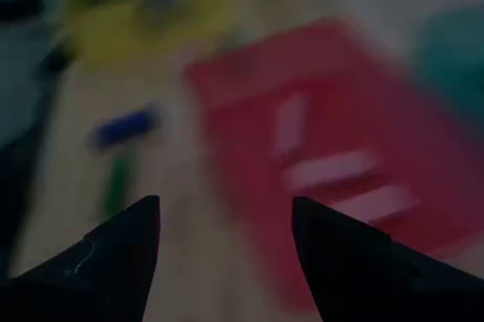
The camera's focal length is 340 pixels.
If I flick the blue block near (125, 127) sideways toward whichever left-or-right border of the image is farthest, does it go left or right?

Right.

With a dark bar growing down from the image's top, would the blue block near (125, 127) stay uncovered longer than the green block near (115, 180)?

No.

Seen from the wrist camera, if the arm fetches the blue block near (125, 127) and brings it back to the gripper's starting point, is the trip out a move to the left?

Yes.

